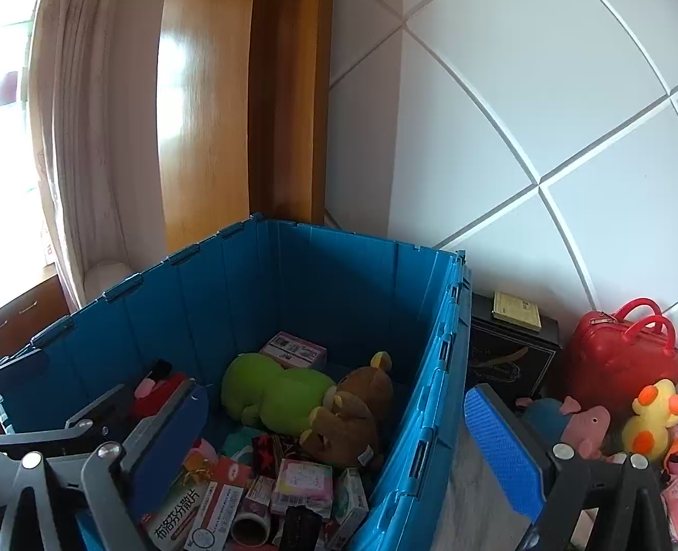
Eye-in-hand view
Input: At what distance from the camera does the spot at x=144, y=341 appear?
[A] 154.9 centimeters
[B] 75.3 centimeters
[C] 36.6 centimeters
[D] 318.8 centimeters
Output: C
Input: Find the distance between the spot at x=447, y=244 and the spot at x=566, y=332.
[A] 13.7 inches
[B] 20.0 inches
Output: A
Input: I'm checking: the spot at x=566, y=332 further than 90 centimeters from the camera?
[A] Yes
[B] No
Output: B
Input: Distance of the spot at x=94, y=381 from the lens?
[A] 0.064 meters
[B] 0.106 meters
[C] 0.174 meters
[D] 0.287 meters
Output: D
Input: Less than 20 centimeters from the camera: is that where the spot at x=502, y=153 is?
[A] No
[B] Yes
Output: A
